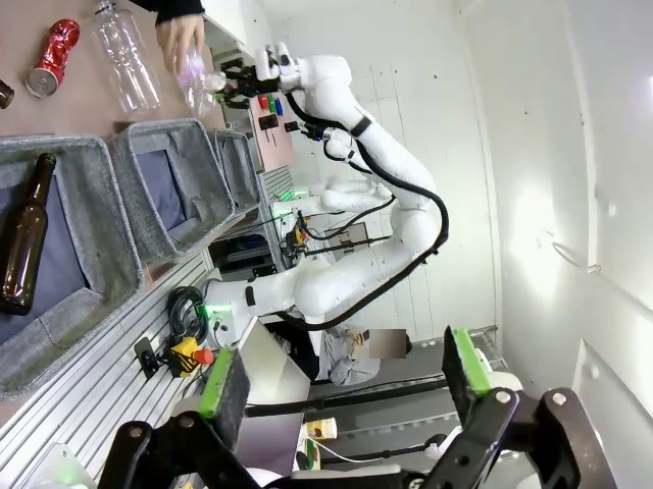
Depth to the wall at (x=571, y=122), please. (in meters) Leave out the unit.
1.88
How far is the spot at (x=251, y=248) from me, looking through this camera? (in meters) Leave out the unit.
2.68
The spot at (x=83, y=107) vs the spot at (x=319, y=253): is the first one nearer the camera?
Yes.
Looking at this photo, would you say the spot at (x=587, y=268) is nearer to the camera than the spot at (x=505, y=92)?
Yes.
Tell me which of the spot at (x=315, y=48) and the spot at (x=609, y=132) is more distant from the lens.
spot at (x=315, y=48)
